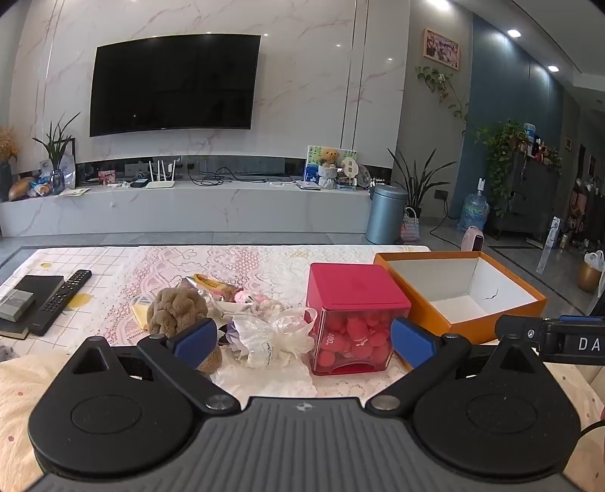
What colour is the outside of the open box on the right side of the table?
Orange
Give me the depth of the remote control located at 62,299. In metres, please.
0.38
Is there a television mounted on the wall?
Yes, a television is mounted on the wall.
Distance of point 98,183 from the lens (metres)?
1.68
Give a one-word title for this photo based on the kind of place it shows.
Lounge
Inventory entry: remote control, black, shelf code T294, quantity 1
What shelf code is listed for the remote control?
T294
